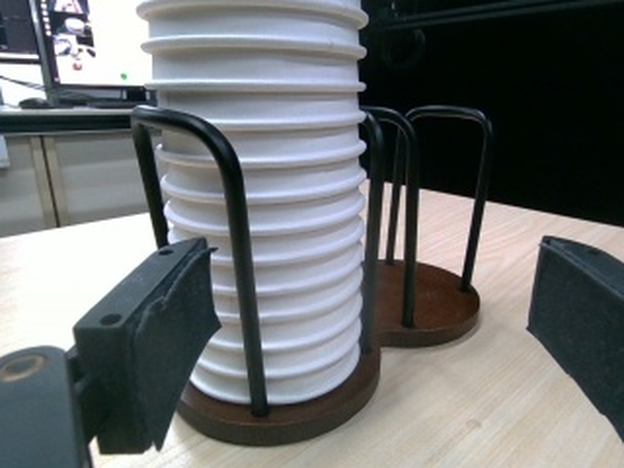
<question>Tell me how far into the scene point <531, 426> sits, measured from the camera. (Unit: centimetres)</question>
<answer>Approx. 18.0 centimetres</answer>
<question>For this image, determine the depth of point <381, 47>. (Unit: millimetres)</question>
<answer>Approx. 1447 millimetres</answer>
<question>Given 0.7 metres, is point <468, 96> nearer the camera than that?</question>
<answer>No</answer>
